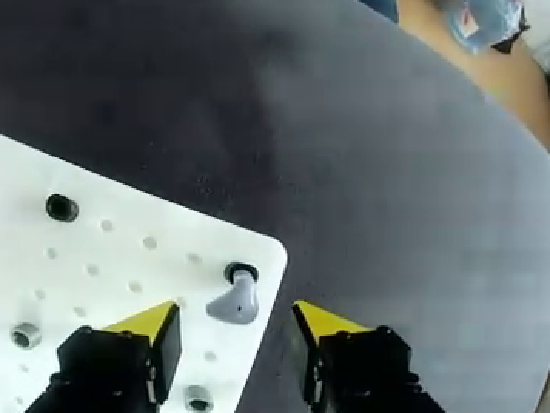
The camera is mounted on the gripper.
Where along the depth axis is the small pale grey earbud at x=231, y=298, counting from the camera? Answer in cm. Digits only. Answer: 11
Is it the case that the spot at pixel x=45, y=53 lies farther from the camera than the spot at pixel x=419, y=110? Answer: no
I need to know: is the spot at pixel x=288, y=125 over 10 centimetres from the camera? Answer: yes
quick q: the spot at pixel x=472, y=358 under 9.5 centimetres from the cam? Answer: no
From the camera, how far is the spot at pixel x=60, y=332? Answer in cm. Digits only. Answer: 11
So how far away from us is the spot at pixel x=193, y=88 in this picture? Answer in cm. Digits only. Answer: 15
From where this photo was taken, how far away is the spot at pixel x=42, y=2? Answer in cm. Digits only. Answer: 13
